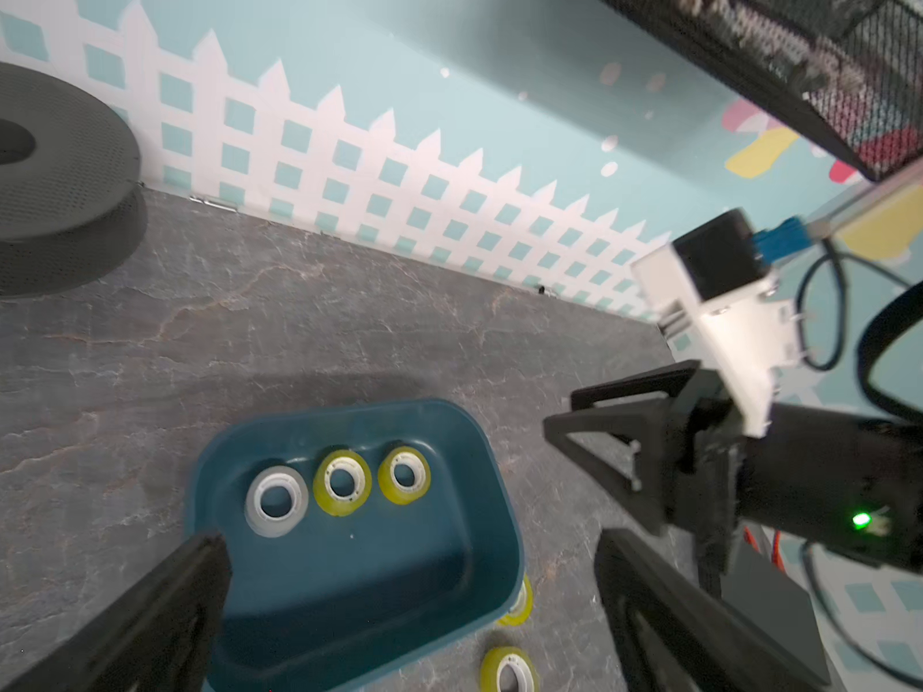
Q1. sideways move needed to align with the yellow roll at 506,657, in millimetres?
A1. 83 mm right.

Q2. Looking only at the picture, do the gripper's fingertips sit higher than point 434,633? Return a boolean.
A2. True.

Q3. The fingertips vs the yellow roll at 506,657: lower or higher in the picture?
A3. Higher.

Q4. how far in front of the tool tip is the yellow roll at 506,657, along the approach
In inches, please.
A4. 4.3 in.

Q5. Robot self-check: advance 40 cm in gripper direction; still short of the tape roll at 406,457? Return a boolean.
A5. False

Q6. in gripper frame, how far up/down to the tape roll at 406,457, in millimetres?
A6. 178 mm down.

